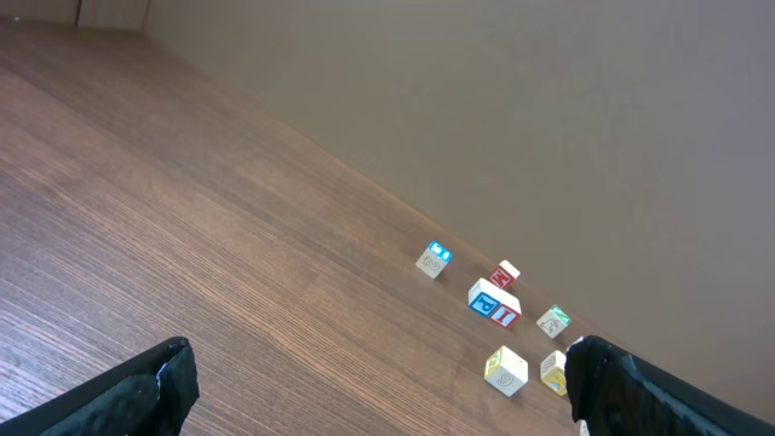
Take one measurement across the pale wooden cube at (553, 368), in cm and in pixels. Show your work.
Real size ≈ 4.0 cm
Opposite edges: (553, 353), (553, 390)
Size in the image = 390 - 353 = 37 px
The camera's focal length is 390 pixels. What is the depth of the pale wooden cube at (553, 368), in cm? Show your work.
Distance = focal length × real size / size in the image = 390 × 4.0 / 37 = 42.2 cm
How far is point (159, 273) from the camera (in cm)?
28.9
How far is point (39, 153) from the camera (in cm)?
31.7
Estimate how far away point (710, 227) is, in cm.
54.8
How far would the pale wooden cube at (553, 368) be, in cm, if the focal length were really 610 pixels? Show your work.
Distance = focal length × real size / size in the image = 610 × 4.0 / 37 = 65.9 cm
